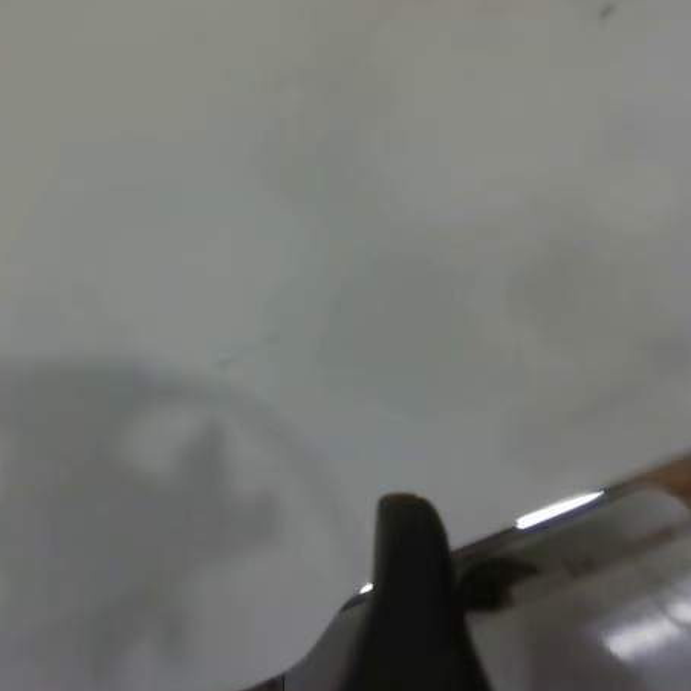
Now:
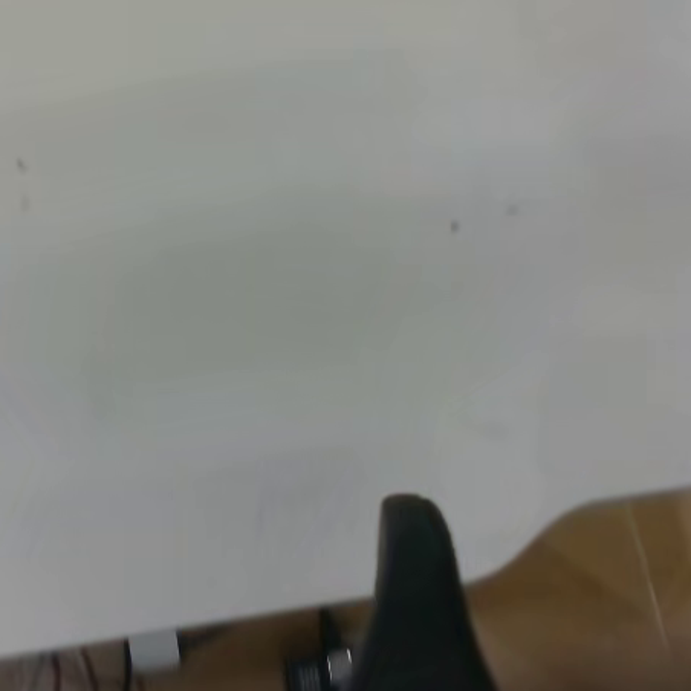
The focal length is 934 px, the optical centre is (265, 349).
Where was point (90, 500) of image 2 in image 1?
out of view
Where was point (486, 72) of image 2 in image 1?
[222, 207]
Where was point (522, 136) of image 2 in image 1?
[264, 271]
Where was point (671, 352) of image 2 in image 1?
[410, 455]
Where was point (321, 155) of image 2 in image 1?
[78, 319]
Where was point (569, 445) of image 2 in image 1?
[339, 554]
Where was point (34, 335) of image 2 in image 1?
out of view
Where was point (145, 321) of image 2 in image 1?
out of view
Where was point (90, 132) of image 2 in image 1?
out of view
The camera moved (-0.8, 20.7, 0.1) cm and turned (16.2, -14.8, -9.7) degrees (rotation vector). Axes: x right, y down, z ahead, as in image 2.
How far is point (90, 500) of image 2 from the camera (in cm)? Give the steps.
Match in image 1: out of view, so can't triangulate
Estimated depth ≈ 41.5 cm
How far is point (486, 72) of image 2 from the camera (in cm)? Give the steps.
Match in image 1: (222, 207)
Lens distortion: small
With the camera's turn undone = (222, 207) rotated by (-16.2, 14.8, 9.7) degrees = (469, 489)
Parallax in y = 489 - 72 = 417 px
Pixels from centre = 489 - 349 = 140 px
Depth = (focal length · move down - pixels from centre · move ahead) / parallax = (934 · 20.7 - 140 · 0.1) / 417 = (19333.8 - 14) / 417 = 19319.8 / 417 = 46.3 cm
